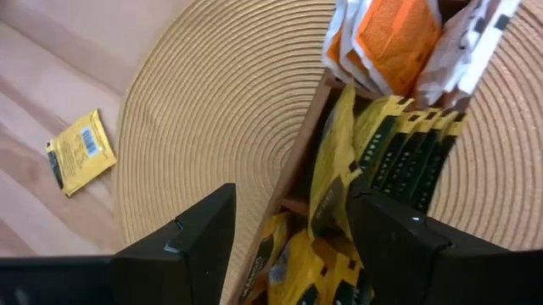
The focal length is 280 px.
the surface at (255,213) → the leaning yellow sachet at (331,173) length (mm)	107
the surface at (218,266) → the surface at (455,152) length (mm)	177
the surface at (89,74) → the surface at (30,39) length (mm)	102
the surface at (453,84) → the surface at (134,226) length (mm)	260
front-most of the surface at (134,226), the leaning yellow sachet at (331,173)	leaning yellow sachet at (331,173)
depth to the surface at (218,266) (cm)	8.2
